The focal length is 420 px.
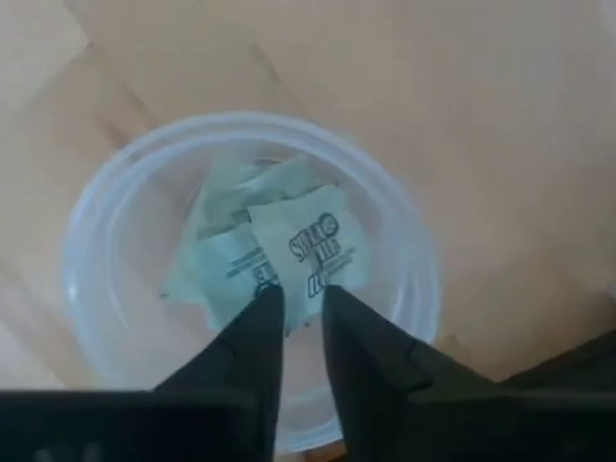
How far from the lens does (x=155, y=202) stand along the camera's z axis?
154 mm

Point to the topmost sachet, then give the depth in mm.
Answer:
(315, 250), 131 mm

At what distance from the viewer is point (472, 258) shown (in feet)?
0.533

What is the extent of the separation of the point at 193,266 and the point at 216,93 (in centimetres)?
6.0

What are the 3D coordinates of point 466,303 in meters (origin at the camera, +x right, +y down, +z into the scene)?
(0.061, 0.028, 0.168)

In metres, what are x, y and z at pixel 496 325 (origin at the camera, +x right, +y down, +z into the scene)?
(0.074, 0.037, 0.172)

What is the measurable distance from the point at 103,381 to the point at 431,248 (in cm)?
15.5

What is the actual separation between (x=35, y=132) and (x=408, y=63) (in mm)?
135

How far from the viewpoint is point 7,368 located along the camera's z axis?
0.595 feet

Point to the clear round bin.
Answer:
(102, 231)

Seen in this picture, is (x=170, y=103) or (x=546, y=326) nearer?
(x=170, y=103)

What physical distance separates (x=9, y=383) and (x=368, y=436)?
0.620ft

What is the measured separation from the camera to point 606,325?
6.73 inches

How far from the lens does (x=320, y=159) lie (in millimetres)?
144

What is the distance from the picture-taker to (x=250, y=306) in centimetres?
8.3

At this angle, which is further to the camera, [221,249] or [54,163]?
[54,163]

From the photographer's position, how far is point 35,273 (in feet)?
0.540

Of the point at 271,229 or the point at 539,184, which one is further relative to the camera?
the point at 539,184

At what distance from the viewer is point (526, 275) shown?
16.4 cm
